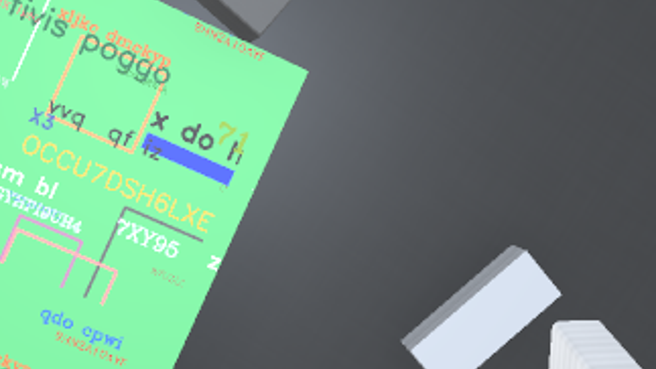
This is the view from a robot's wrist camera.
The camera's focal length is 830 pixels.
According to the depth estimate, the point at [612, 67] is 0.33 metres from the camera.
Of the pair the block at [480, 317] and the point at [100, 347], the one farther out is the block at [480, 317].
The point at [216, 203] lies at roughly 0.28 metres from the camera.
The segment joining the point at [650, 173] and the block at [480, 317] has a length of 0.09 metres.
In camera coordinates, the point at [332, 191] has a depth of 0.31 metres.
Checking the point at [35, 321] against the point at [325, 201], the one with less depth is the point at [35, 321].
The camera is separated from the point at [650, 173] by 0.34 metres.
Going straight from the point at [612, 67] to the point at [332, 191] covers 0.12 metres.
